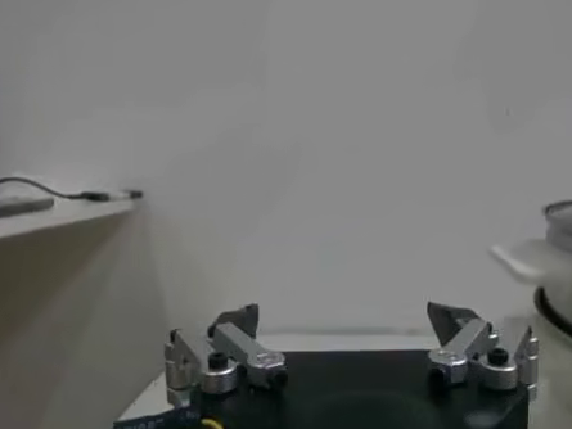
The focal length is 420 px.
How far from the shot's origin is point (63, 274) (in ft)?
2.322

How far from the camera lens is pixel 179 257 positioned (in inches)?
26.49

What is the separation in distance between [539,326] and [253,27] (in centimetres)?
52.5

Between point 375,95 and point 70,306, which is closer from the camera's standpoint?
point 375,95

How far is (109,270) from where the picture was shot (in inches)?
27.34

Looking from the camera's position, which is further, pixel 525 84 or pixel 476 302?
pixel 476 302

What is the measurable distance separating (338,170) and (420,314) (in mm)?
248

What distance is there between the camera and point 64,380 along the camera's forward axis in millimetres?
732

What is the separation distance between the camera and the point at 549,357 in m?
0.258

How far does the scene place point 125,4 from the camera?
63.6cm

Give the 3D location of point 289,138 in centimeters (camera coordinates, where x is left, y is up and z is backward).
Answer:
(-0.7, 11.2, -62.0)

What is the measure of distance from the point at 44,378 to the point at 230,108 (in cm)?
54.7

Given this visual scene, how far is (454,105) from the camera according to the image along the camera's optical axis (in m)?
0.571

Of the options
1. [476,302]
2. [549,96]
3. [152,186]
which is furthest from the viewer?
[152,186]

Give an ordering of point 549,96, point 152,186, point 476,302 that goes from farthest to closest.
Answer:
point 152,186 → point 476,302 → point 549,96

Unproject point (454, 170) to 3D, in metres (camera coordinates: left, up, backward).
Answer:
(-0.240, 0.063, -0.583)

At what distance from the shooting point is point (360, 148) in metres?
0.603

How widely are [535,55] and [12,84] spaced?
774mm

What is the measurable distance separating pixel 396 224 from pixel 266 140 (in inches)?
8.92

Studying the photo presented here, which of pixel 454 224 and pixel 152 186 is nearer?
pixel 454 224

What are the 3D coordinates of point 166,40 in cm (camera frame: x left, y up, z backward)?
(17.4, 25.5, -63.3)

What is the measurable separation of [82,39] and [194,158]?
0.803 ft

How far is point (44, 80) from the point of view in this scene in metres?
0.675
